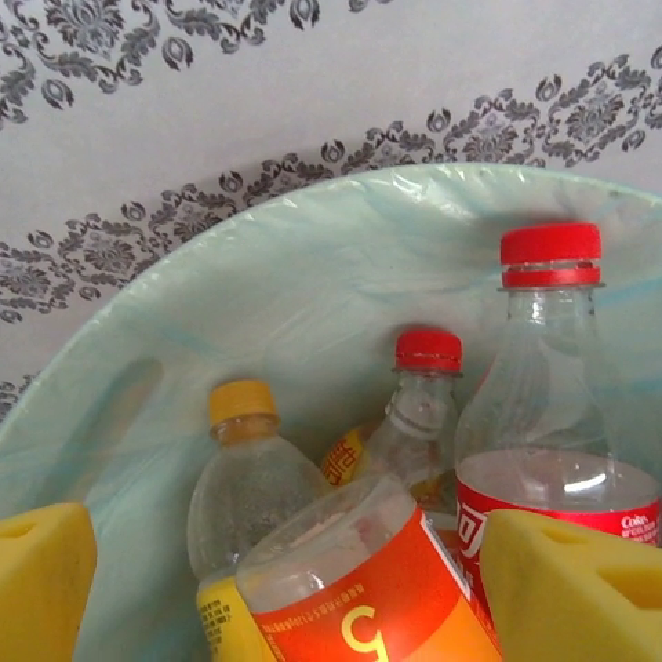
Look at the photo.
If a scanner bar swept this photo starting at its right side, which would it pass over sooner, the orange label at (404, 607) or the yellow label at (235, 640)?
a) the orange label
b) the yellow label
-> a
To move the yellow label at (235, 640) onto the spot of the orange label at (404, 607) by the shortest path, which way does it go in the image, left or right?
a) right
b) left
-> a
